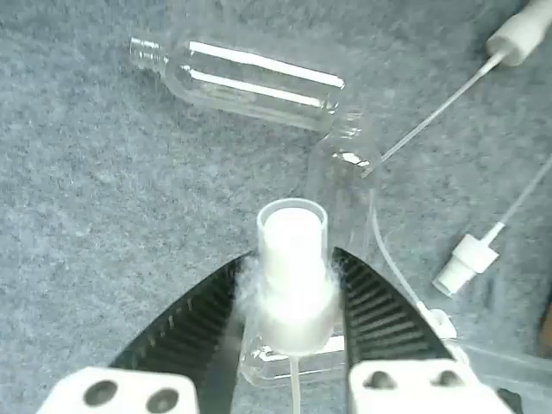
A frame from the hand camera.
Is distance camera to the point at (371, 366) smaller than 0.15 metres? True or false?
True.

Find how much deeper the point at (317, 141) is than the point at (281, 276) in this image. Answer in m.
0.13 metres, approximately.

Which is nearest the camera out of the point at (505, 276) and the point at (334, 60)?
The point at (334, 60) is closer.

